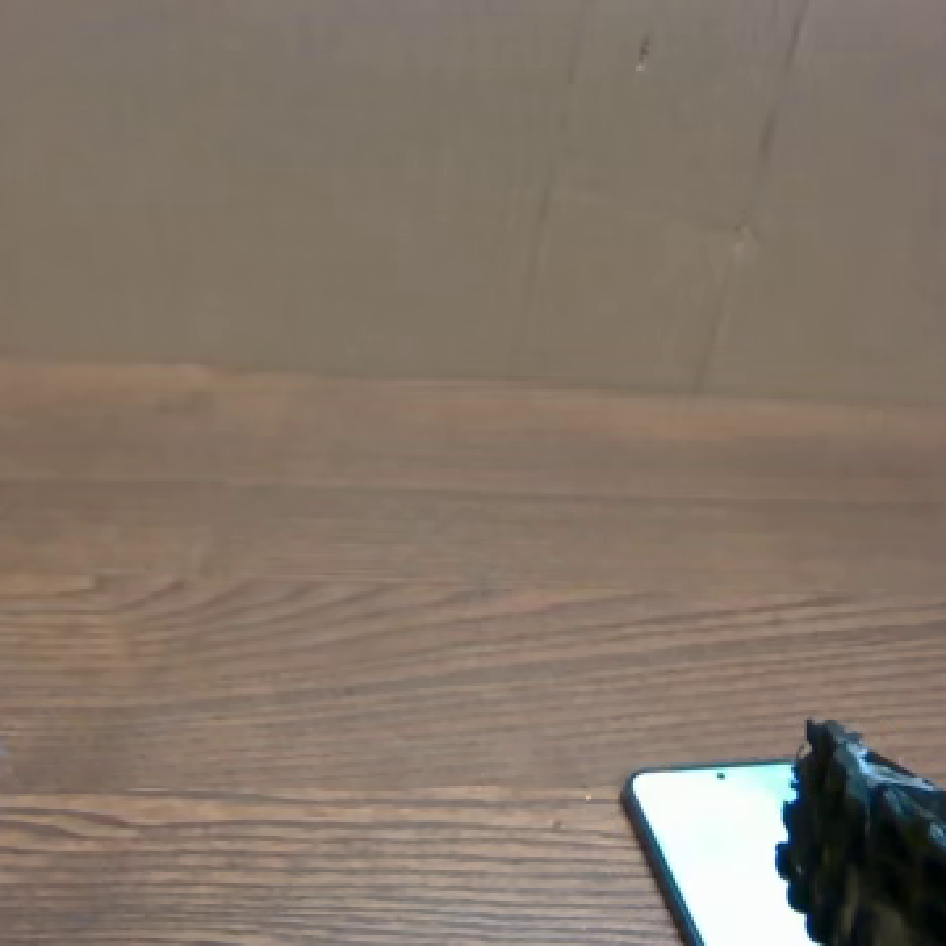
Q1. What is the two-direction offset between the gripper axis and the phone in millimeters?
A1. Right: 107 mm / down: 166 mm

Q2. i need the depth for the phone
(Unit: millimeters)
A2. 299 mm

